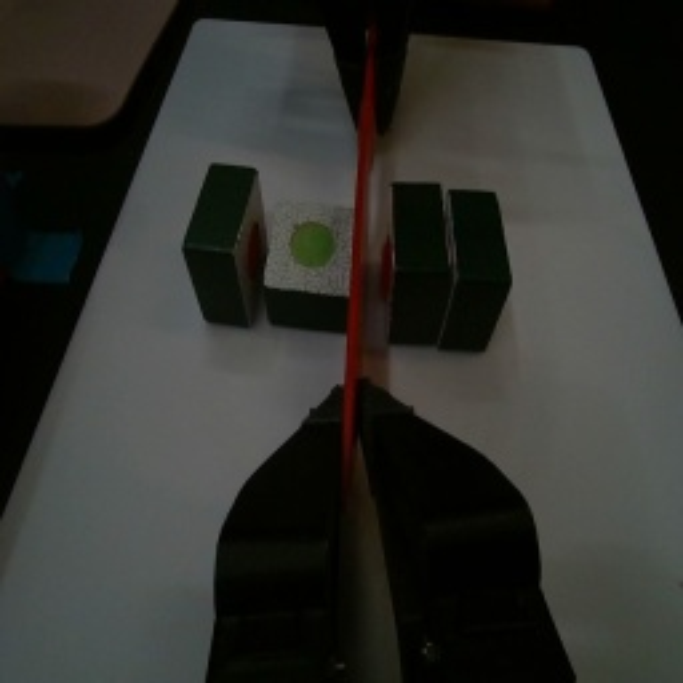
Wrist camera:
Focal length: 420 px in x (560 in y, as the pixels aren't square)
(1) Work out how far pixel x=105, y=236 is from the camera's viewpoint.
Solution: About 20.2 centimetres.
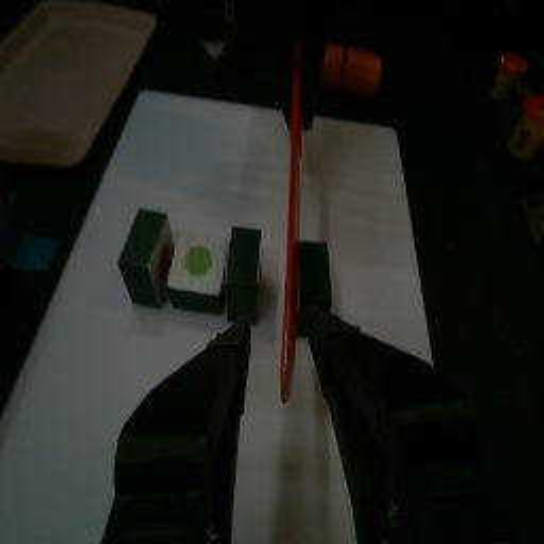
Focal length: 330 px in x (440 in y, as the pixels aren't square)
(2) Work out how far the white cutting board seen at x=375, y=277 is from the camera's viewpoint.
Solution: About 26.3 centimetres.
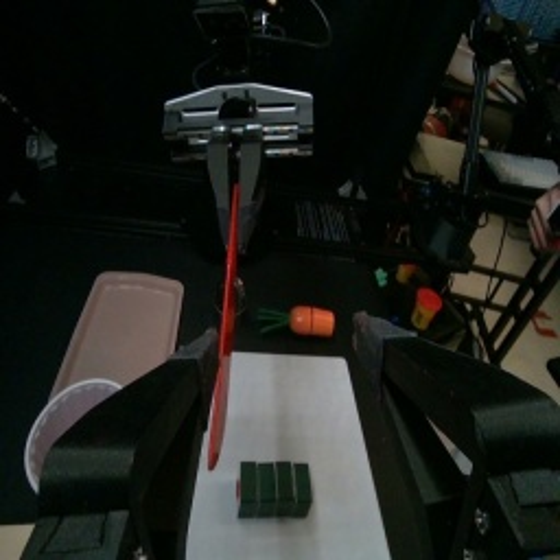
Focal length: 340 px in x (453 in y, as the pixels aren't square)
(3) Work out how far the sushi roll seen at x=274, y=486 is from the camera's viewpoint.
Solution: About 40.0 centimetres.
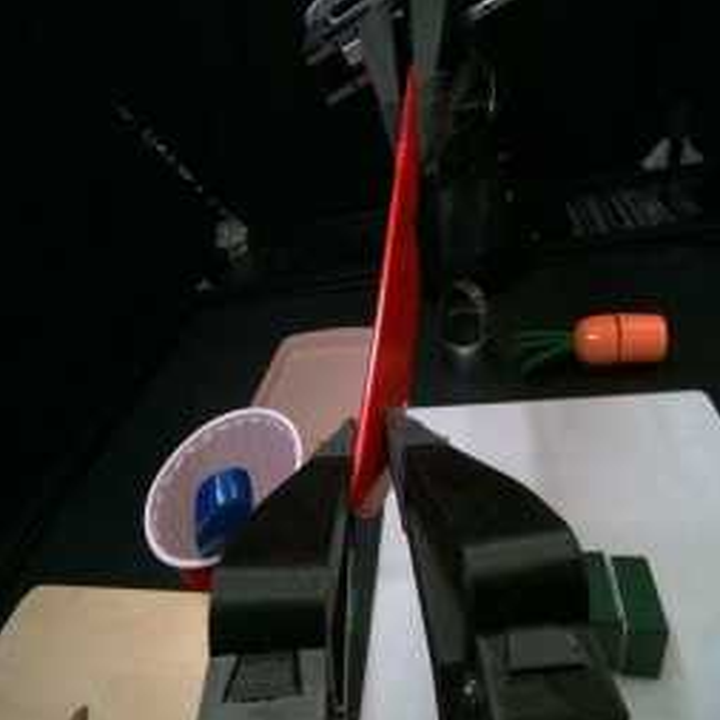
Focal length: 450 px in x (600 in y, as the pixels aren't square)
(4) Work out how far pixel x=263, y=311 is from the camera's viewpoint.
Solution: About 62.7 centimetres.
